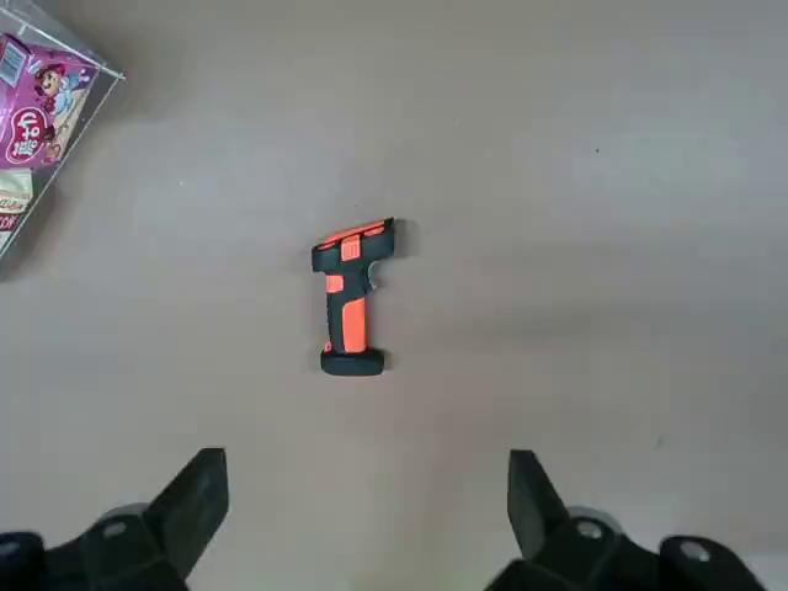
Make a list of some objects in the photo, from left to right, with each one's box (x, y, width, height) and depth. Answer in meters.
purple snack package: [0, 34, 96, 135]; 0.540 m
white and red package: [0, 169, 33, 80]; 0.580 m
orange and black drill: [312, 218, 83, 158]; 0.547 m

